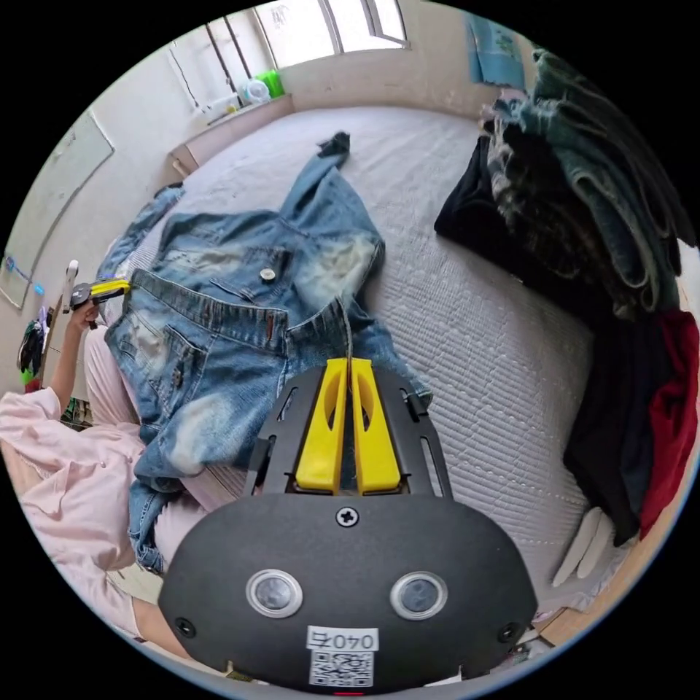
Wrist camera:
Comparing how far the surface at column 441, row 224 and the surface at column 514, row 481 are from the camera, the farther is the surface at column 441, row 224.
The surface at column 284, row 192 has a depth from the camera of 376 mm.
Comparing the surface at column 262, row 275 and the surface at column 469, row 469, the smaller distance from the camera belongs to the surface at column 469, row 469.
The distance between the camera and the surface at column 375, row 281 comes out to 263 mm.
The z-distance from the camera to the surface at column 496, row 216 is 192 mm.
The surface at column 441, row 224 and the surface at column 262, row 275 are 283 mm apart.
